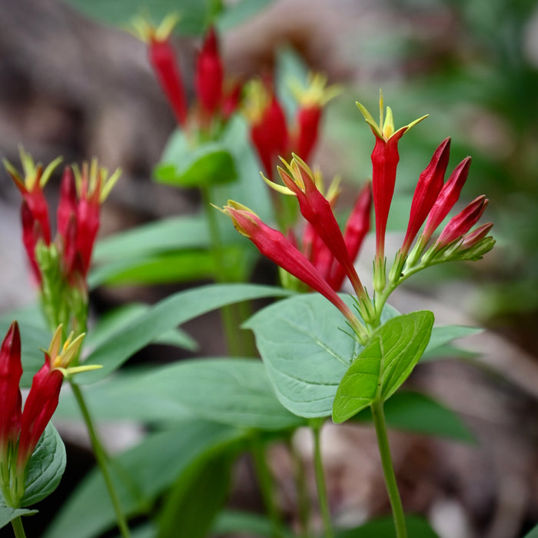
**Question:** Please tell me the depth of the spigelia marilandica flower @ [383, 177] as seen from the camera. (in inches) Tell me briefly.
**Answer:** Close to 8.0 inches.

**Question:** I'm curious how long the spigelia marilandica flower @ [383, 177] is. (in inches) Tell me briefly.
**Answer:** 1.7 inches end to end.

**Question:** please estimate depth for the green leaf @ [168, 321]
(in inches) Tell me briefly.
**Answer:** It's roughly 8.7 inches from the lens.

